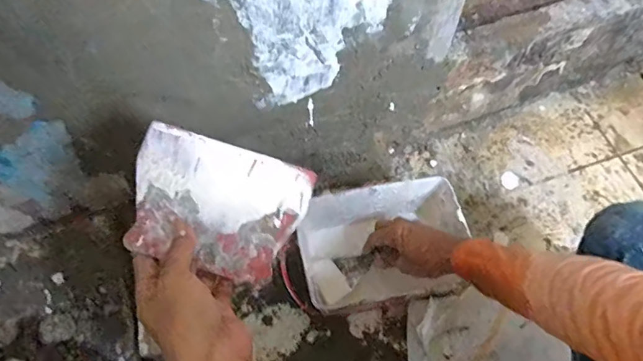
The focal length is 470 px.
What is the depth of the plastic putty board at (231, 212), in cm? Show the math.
Opposite edges: (135, 162), (305, 214)
True size ≈ 17.6 cm
Apparent size = √((305 - 135)² + (214 - 162)²) = 178 px
Distance from the camera = focal length × true size / apparent size = 470 × 17.6 / 178 = 46.5 cm
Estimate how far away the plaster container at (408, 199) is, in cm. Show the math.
Opposite edges: (301, 261), (468, 227)
True size ≈ 26.6 cm
Apparent size = √((468 - 301)² + (261 - 227)²) = 170 px
Distance from the camera = focal length × true size / apparent size = 470 × 26.6 / 170 = 73.5 cm
